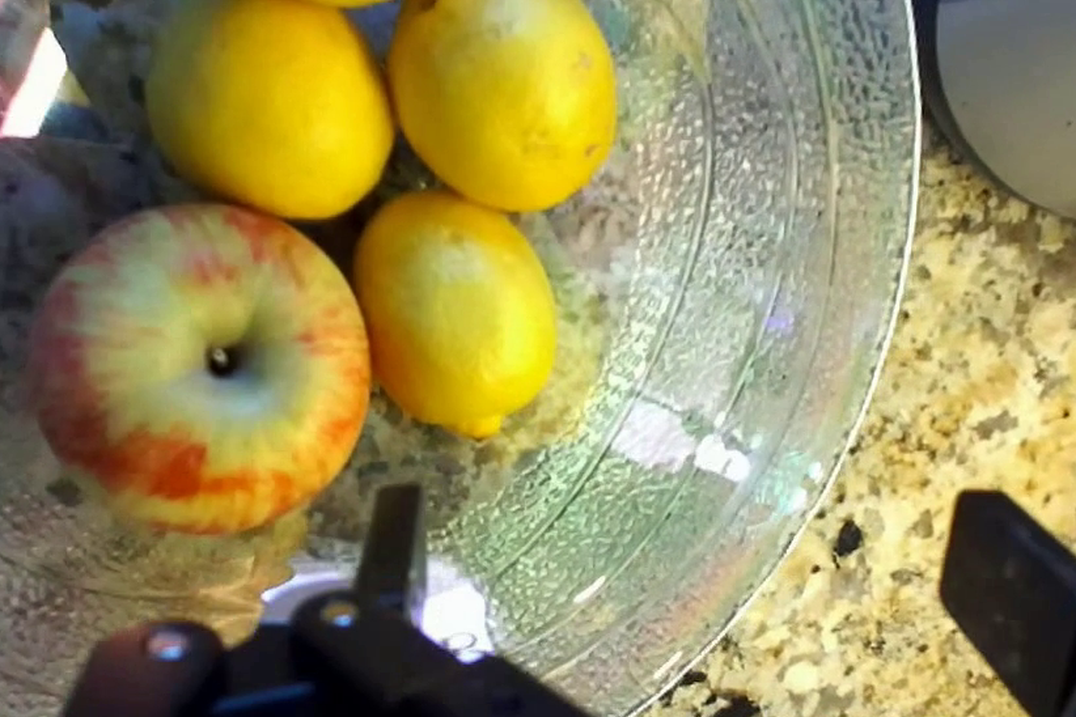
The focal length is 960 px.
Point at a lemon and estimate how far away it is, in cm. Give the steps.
Position in the image: (456, 315)
Edge pixels: (433, 192), (485, 437)
Span in the image = sqrt((485 - 433)^2 + (437 - 192)^2) = 250 px
Actual span: about 6.9 cm
Distance from the camera = focal length * actual span / span in the image = 960 * 6.9 / 250 = 26.5 cm
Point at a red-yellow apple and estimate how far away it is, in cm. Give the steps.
Position in the image: (203, 369)
Edge pixels: (78, 254), (332, 482)
Span in the image = sqrt((332 - 78)^2 + (482 - 254)^2) = 341 px
Actual span: about 7.8 cm
Distance from the camera = focal length * actual span / span in the image = 960 * 7.8 / 341 = 22.0 cm
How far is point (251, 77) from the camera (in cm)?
22.2
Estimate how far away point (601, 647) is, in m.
0.277
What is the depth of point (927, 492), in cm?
41.6
